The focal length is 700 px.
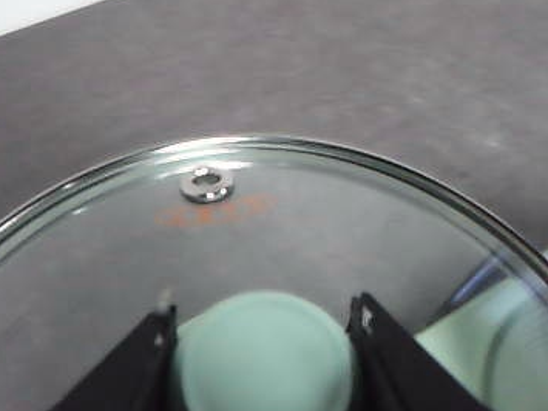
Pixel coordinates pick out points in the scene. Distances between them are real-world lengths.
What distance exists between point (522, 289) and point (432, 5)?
0.461 m

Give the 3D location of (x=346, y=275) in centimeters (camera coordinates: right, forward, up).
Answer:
(1.7, 16.3, -1.6)

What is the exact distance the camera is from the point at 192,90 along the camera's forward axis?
514 mm

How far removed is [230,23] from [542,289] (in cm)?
43.9

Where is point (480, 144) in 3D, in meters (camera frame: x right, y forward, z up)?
(0.146, 0.495, 0.043)

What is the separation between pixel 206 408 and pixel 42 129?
0.421 metres

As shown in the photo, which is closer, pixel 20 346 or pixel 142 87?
pixel 20 346

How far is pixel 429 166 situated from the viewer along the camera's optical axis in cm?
48.1

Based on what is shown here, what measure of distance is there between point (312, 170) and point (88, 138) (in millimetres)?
338

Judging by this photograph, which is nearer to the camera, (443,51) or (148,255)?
(148,255)

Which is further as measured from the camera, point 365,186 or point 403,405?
point 365,186

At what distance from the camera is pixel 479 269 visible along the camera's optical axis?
16.5 centimetres

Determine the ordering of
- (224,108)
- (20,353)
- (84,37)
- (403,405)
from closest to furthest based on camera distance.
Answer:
(403,405) → (20,353) → (224,108) → (84,37)

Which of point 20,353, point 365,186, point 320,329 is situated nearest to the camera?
point 320,329

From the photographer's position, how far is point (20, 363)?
0.148m

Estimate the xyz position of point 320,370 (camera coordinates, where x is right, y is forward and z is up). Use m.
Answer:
(0.007, 0.105, -0.024)

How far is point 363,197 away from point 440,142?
1.102 feet

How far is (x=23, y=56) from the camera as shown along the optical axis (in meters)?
0.524

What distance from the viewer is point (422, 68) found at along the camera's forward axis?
534mm

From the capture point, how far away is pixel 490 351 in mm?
157

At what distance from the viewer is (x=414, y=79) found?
20.76 inches

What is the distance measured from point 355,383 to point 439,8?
1.714 ft

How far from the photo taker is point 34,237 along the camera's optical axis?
0.159m
